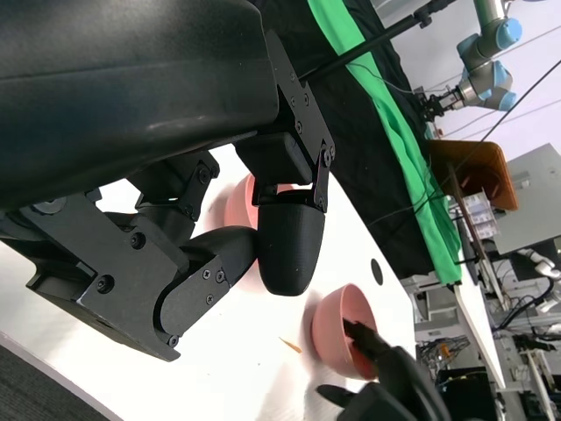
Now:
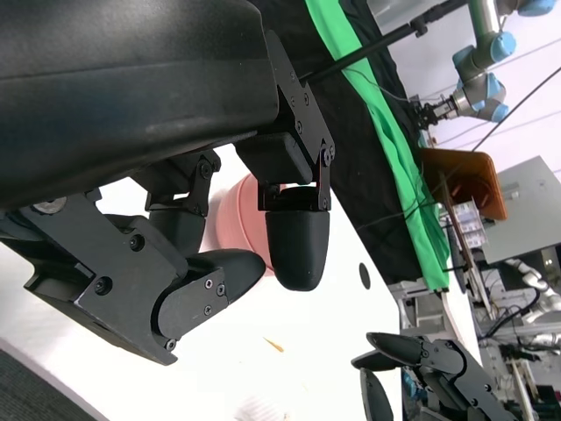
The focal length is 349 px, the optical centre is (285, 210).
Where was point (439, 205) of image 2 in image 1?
[448, 197]
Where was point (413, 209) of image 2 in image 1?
[422, 202]
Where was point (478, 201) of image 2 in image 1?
[488, 191]
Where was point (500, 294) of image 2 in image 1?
[512, 284]
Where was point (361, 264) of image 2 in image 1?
[373, 260]
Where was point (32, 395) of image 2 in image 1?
[52, 399]
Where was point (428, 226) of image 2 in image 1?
[438, 219]
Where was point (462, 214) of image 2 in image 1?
[472, 205]
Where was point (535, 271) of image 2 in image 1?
[548, 260]
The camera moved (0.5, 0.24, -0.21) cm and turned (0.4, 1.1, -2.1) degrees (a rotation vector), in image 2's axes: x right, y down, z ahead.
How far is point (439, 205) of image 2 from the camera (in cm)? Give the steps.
In image 1: (448, 197)
Lens distortion: small
Corrected for the turn = (448, 197) rotated by (-0.4, -1.1, 2.1) degrees = (440, 205)
Disparity in x = 440 - 439 = 1 px, too small to triangulate
Estimated depth ≈ 129.1 cm
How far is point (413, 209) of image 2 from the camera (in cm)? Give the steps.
In image 1: (422, 202)
Lens distortion: small
Corrected for the turn = (422, 202) rotated by (-0.4, -1.1, 2.1) degrees = (414, 209)
Disparity in x = 414 - 413 = 1 px, too small to triangulate
Estimated depth ≈ 100.2 cm
